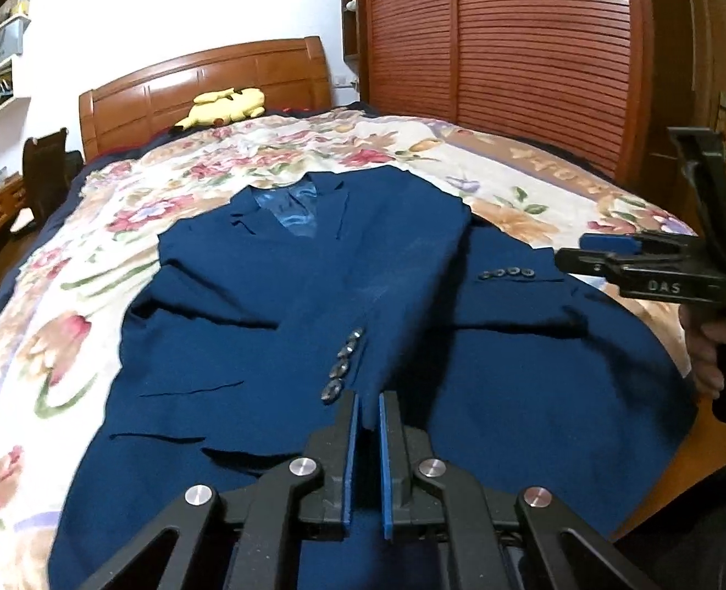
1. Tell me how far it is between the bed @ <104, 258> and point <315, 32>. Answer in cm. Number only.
188.0
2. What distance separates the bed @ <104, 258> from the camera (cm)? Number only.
47.0
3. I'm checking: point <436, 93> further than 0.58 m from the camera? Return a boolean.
true
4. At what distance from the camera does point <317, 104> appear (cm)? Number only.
176.6
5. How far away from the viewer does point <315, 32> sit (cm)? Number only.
157.6
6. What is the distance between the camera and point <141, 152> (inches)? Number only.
49.9
